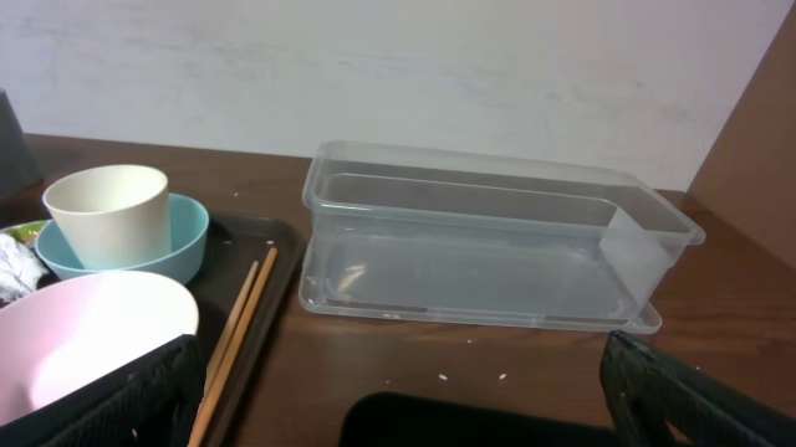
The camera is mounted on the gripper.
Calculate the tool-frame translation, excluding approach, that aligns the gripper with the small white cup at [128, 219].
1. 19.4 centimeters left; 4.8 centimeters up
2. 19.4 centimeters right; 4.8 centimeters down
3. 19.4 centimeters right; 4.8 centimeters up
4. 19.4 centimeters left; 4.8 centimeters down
4. 19.4 centimeters left; 4.8 centimeters down
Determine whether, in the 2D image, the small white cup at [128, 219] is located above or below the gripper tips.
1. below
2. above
2. above
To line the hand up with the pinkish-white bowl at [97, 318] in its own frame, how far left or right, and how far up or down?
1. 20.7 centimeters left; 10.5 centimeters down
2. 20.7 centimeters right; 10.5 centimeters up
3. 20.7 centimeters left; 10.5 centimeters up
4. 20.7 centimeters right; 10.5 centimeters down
1. 20.7 centimeters left; 10.5 centimeters down
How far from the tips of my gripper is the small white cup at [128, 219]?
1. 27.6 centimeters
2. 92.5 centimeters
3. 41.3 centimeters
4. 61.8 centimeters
1. 27.6 centimeters
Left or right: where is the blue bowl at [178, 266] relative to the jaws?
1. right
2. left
2. left
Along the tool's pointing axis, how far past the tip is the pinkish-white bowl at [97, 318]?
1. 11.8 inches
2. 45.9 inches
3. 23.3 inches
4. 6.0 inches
4. 6.0 inches
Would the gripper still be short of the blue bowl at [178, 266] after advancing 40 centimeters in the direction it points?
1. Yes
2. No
2. No
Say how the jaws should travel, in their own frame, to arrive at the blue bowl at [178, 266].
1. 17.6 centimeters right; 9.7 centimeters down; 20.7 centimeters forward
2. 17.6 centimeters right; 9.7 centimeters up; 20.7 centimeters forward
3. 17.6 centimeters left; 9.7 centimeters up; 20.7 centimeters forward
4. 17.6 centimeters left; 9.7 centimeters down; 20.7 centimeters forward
4. 17.6 centimeters left; 9.7 centimeters down; 20.7 centimeters forward
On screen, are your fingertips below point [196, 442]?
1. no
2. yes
1. no
